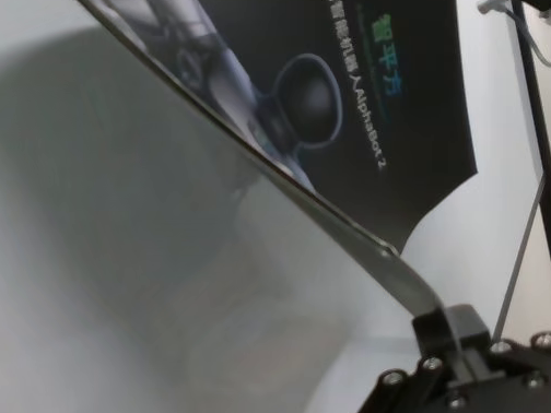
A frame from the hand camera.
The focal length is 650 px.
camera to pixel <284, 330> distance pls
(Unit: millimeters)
389
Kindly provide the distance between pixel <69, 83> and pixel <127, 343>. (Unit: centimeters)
11.2
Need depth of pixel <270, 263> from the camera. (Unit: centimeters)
38.8
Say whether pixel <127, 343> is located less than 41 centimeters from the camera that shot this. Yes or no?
Yes
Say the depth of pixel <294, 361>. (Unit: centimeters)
39.2
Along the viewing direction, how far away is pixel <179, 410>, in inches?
11.9
